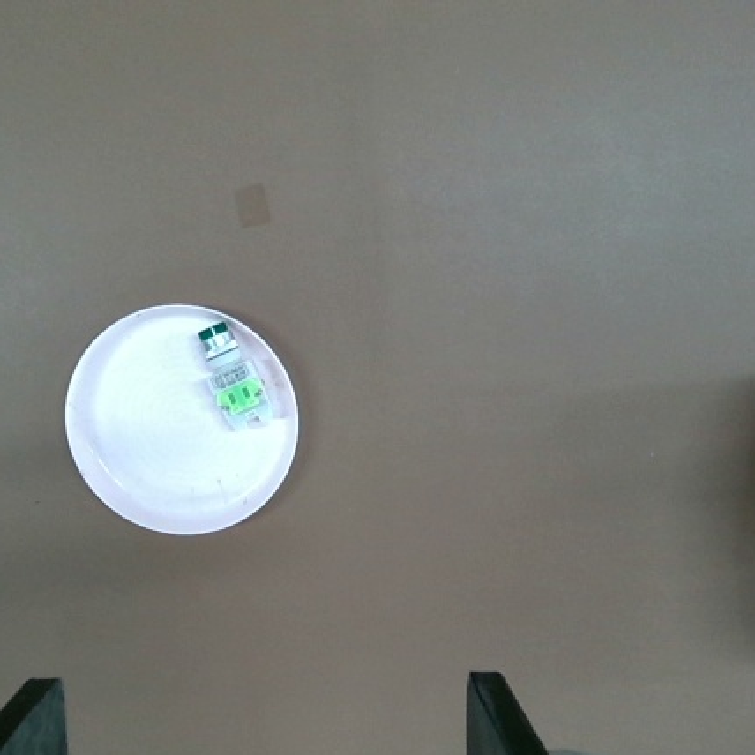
[request] is the small white plate at [154, 445] left of the jaws
Options: No | Yes
[reply] Yes
[request] Tell me how much farther the gripper must advance to line up with the small white plate at [154, 445].
Options: 63 centimetres | 25 centimetres | 40 centimetres
[reply] 40 centimetres
